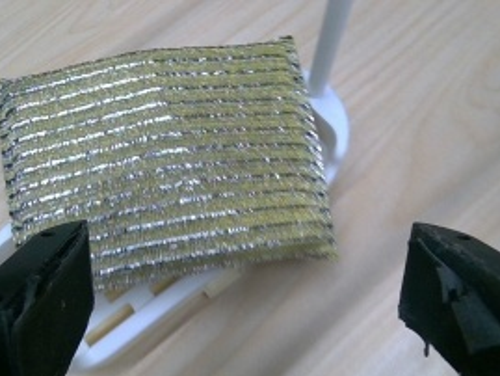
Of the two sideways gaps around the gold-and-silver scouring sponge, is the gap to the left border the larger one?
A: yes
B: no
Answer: B
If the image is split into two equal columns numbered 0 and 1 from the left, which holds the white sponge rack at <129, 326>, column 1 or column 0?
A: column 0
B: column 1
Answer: A
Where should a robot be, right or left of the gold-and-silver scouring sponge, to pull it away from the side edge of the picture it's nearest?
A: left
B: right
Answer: B
